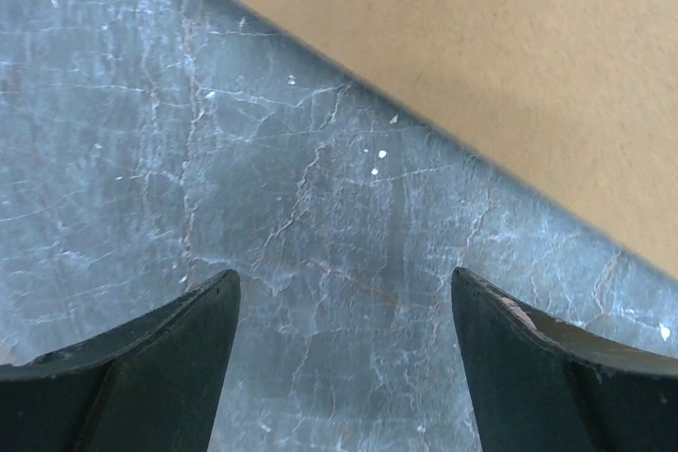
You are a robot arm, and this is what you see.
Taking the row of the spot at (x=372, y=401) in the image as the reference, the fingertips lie above it.
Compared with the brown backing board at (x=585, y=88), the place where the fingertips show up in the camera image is lower.
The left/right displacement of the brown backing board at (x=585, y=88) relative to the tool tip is 8.3cm to the right.
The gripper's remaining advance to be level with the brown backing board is 4.3cm.
